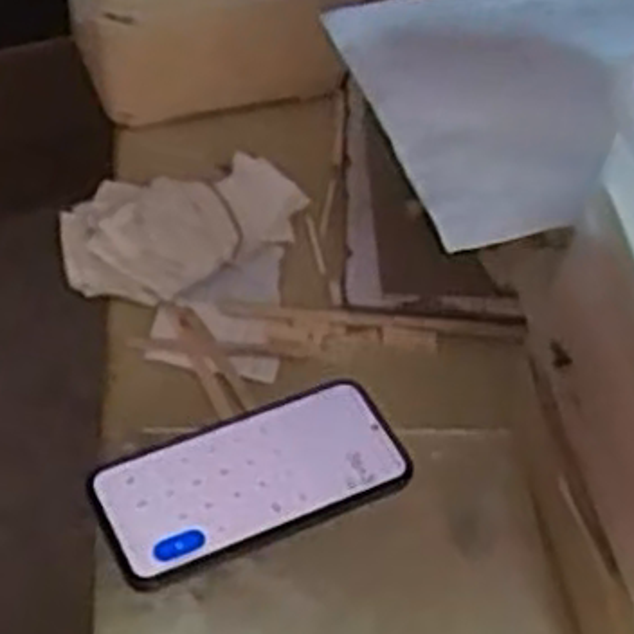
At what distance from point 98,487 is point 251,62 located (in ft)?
1.579

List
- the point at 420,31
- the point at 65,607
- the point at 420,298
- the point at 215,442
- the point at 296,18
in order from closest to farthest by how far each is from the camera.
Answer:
the point at 215,442 → the point at 420,31 → the point at 420,298 → the point at 296,18 → the point at 65,607

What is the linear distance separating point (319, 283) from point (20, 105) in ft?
3.164

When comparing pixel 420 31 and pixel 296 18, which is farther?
pixel 296 18

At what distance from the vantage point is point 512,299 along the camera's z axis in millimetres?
901

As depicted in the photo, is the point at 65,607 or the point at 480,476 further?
the point at 65,607

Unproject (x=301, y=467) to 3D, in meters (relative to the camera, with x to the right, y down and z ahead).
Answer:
(-0.008, 0.081, 0.673)

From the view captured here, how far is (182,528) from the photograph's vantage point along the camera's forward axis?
2.106 ft

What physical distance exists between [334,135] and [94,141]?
739 mm

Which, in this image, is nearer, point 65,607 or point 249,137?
point 249,137

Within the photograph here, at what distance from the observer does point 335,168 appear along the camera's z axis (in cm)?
101.8

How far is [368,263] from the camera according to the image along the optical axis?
0.922 metres

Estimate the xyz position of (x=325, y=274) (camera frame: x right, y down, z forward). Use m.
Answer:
(0.006, -0.032, 0.936)

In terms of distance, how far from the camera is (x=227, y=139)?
1054mm

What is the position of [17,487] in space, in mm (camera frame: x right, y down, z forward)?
(-432, 246, 1812)

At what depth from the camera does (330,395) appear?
0.710 meters

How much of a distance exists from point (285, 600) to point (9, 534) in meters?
1.172

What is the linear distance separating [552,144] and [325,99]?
0.339 meters

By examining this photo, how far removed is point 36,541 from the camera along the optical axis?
180.7 cm

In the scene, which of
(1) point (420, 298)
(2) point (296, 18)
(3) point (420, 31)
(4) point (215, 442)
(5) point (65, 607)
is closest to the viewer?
(4) point (215, 442)

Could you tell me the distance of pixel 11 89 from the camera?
1.767 m

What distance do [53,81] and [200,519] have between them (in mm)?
1174

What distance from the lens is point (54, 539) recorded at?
70.99 inches
